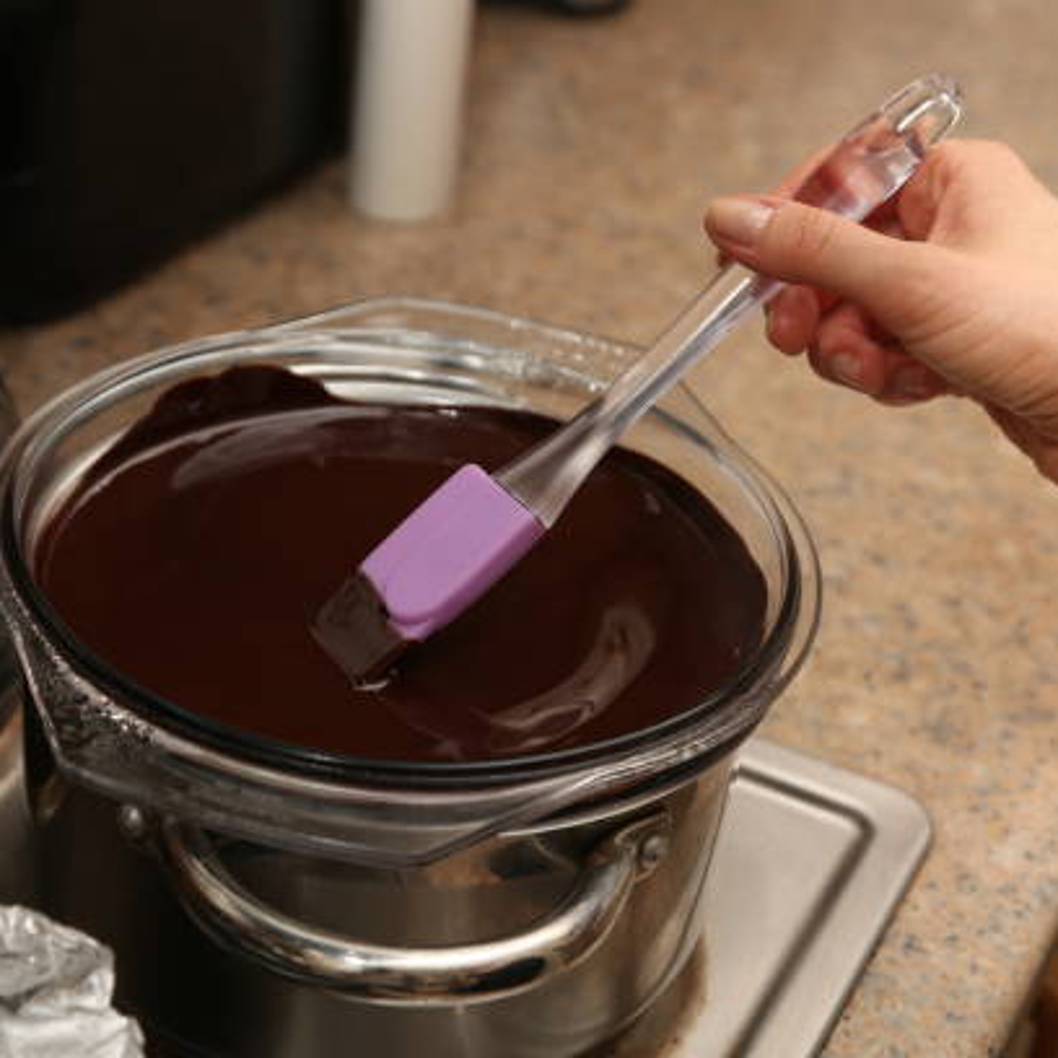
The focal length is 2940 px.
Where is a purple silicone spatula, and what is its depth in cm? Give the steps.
Location: (566, 455)
Edges: (333, 657), (955, 86)
Size in pixels = sqrt((955 - 333)**2 + (657 - 86)**2) = 844 px
Actual size ~ 19.7 cm
Distance from the camera = focal length * actual size / size in pixels = 2940 * 19.7 / 844 = 68.6 cm
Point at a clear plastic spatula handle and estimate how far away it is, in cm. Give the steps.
Location: (735, 294)
Edges: (522, 501), (952, 81)
Size in pixels = sqrt((952 - 522)**2 + (501 - 81)**2) = 601 px
Actual size ~ 15.1 cm
Distance from the camera = focal length * actual size / size in pixels = 2940 * 15.1 / 601 = 73.9 cm
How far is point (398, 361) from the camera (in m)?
0.79
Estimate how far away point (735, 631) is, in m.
0.70
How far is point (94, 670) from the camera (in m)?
0.64
